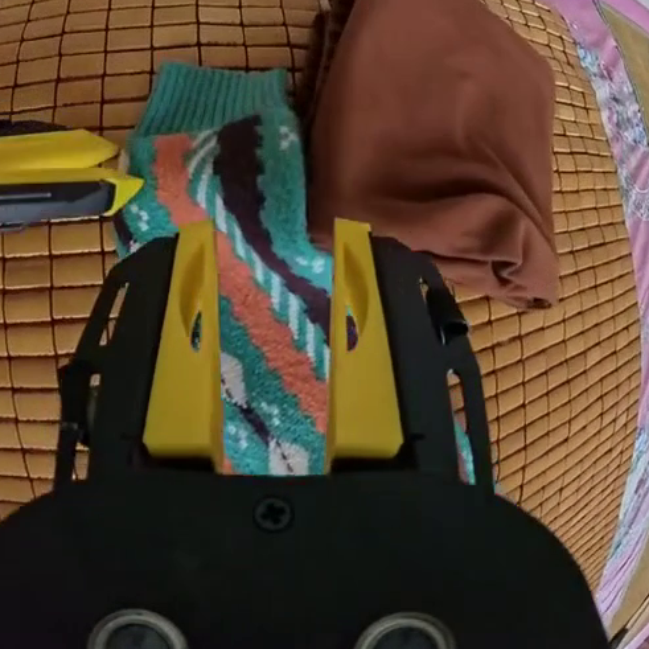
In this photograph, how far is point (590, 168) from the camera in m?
0.38

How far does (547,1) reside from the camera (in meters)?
0.36

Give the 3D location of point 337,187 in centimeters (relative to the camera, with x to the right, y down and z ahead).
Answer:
(0.9, -8.1, 21.0)

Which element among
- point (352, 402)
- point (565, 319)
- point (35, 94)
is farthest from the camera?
point (565, 319)

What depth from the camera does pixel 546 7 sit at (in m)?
0.36

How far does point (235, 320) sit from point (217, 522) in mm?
192

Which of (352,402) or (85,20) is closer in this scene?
(352,402)

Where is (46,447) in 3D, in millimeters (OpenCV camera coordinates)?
(-183, 98, 209)

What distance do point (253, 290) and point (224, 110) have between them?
0.13 metres

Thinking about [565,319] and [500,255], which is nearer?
[500,255]

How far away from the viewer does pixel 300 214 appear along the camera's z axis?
216 mm

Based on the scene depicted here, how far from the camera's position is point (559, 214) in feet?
1.17

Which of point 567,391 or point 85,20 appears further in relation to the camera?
point 567,391

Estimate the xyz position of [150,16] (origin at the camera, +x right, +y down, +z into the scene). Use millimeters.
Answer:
(-138, -240, 202)

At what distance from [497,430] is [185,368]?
13.25 inches

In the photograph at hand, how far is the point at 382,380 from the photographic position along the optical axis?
0.08 m

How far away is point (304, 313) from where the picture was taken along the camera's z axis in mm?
246

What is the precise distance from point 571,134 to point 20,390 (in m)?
0.61

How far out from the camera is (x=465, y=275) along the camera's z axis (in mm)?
240

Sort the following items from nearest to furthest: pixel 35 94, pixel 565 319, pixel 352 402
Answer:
pixel 352 402 < pixel 35 94 < pixel 565 319

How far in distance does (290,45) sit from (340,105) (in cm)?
10.4

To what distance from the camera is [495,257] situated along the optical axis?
8.97 inches

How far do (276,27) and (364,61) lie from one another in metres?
0.10
